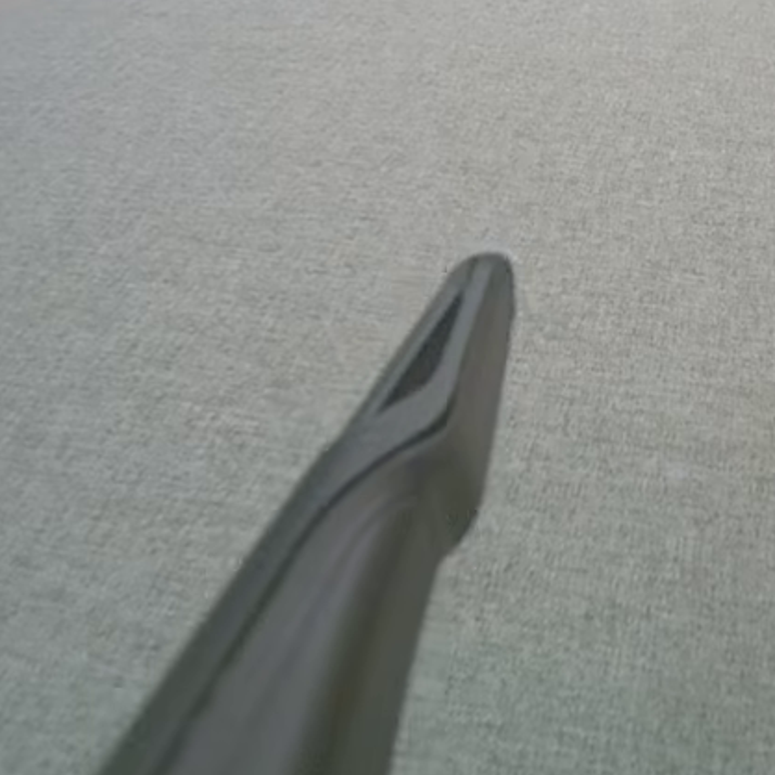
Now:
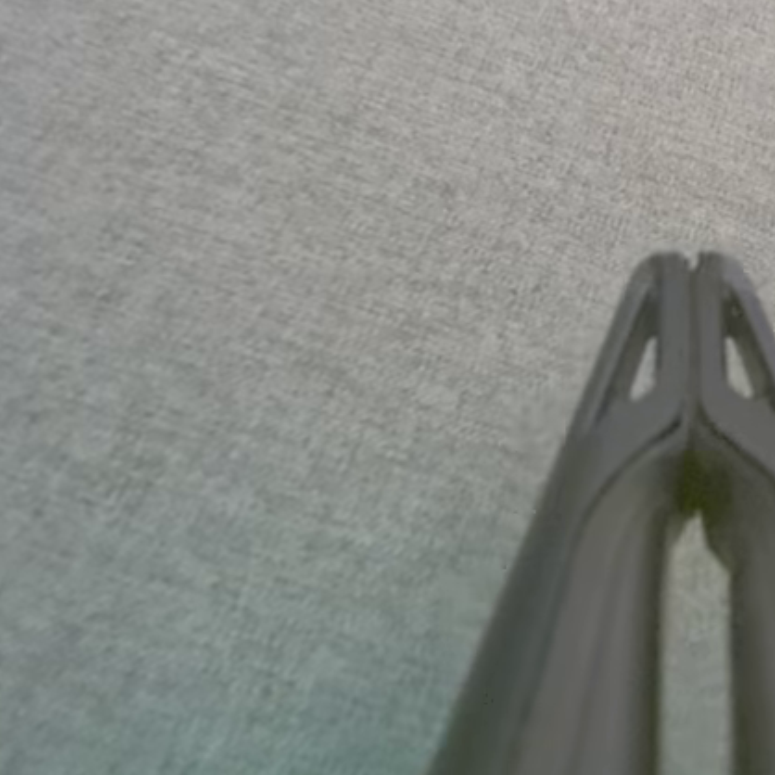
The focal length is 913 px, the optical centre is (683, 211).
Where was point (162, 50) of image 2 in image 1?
[190, 418]
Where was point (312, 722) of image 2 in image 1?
out of view
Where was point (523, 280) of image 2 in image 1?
[496, 562]
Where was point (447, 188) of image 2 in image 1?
hidden
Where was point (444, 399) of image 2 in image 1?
[433, 686]
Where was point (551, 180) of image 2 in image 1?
[516, 462]
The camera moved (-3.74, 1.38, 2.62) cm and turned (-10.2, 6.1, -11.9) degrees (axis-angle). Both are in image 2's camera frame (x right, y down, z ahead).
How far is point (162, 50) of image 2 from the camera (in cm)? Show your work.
Match in image 1: (190, 418)
Lens distortion: small
Corrected for the turn = (190, 418) rotated by (10.2, -6.1, 11.9) degrees = (48, 140)
Shift in x = 48 − 162 = -114 px
Pixels from centre = 48 − 683 = -635 px
Depth = (focal length × move right − pixels from centre × move ahead) / shift = (913 × (-3.74) − (-635) × 2.62) / (-114) = (-3414.62 − (-1663.7)) / (-114) = -1750.92 / (-114) = 15.4 cm
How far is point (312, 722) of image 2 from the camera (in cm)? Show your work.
Match in image 1: out of view, so can't triangulate
Depth ≈ 10.5 cm
